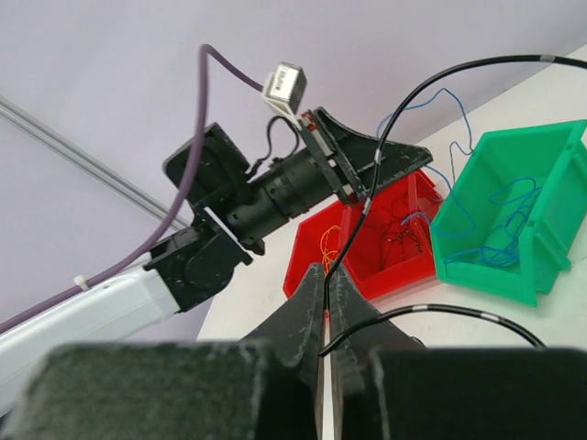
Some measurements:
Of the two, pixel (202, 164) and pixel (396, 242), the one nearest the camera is pixel (202, 164).
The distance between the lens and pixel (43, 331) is 13.8 inches.
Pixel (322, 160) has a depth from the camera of 14.7 inches.
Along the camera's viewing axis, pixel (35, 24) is 30.4 inches out.
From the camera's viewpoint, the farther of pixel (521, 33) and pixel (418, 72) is pixel (418, 72).
